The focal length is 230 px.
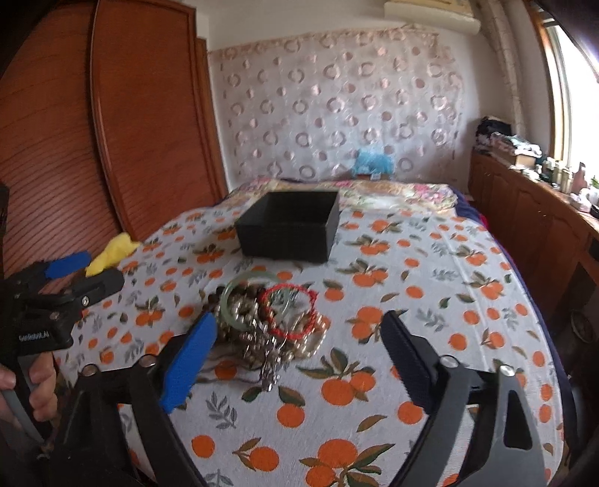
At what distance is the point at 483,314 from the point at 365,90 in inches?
80.89

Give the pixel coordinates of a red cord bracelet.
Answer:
[290, 311]

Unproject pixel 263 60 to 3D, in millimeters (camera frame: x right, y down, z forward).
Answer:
(-327, -1785, 1577)

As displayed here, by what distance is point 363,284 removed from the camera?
26.0 centimetres

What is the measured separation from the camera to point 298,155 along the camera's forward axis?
2065 mm

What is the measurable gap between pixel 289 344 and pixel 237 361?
2.05 inches

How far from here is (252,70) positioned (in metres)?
1.647

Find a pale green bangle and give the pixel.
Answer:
(239,295)

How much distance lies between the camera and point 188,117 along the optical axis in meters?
1.040

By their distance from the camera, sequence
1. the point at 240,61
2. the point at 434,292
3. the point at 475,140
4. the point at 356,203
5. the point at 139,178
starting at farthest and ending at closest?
the point at 240,61, the point at 475,140, the point at 356,203, the point at 139,178, the point at 434,292

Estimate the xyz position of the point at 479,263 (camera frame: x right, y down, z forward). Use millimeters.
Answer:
(261, 15, 258)

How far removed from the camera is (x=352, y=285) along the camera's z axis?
10.27 inches

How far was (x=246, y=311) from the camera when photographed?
21.7cm

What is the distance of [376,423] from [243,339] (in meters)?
0.133

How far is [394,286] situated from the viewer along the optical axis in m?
0.251

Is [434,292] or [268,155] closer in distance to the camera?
[434,292]

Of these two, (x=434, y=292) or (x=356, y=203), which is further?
(x=356, y=203)

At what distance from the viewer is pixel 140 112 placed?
2.357 feet
